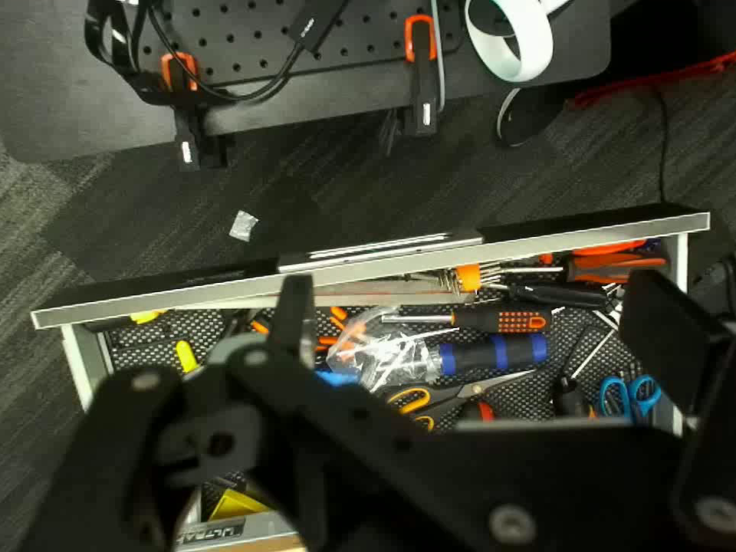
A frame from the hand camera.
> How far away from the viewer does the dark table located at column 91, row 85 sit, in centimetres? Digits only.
60
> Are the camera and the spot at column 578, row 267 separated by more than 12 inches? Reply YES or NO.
YES
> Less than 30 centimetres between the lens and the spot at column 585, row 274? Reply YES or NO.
NO
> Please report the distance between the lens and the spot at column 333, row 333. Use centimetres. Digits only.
66
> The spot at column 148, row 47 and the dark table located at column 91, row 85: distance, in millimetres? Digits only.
77
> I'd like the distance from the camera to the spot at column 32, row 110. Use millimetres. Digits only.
605
